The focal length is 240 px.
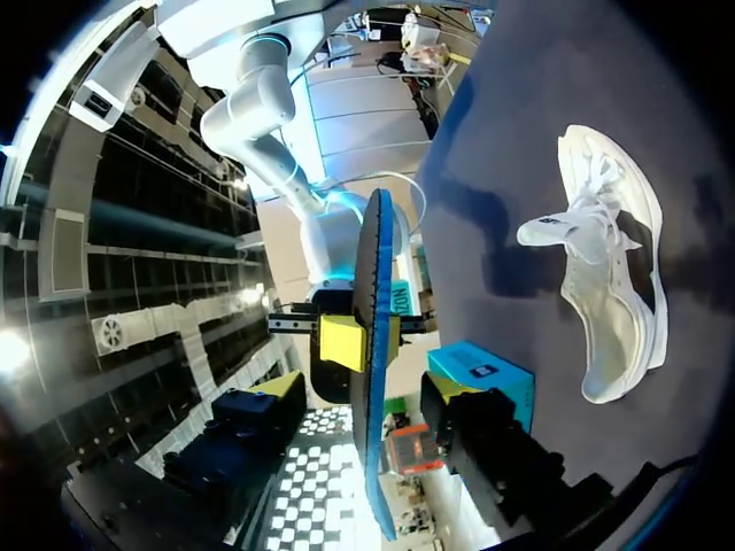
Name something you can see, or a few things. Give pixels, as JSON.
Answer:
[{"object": "shoe", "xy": [609, 264]}, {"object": "blue underside", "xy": [385, 264]}]

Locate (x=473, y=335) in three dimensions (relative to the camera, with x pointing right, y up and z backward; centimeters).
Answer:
(32.4, -16.2, -66.2)

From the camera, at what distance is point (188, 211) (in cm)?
445.3

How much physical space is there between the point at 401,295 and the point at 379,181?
107.7 cm

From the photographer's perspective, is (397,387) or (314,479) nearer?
(397,387)

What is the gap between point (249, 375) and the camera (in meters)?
6.022

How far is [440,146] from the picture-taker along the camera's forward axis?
0.603 metres

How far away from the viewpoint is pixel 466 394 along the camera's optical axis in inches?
3.18

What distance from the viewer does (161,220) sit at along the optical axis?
3.430 m

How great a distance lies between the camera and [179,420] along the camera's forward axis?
132.33 inches

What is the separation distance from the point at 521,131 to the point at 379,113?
2.388 metres

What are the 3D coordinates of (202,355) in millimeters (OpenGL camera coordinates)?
(-3794, -1724, -4562)

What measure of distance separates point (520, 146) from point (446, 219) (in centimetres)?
42.3

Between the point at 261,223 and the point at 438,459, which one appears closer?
the point at 261,223

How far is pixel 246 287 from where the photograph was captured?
6.529 meters

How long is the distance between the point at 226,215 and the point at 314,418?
7168mm

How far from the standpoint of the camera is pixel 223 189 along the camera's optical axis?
5.578 metres

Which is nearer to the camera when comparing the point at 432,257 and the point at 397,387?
the point at 432,257
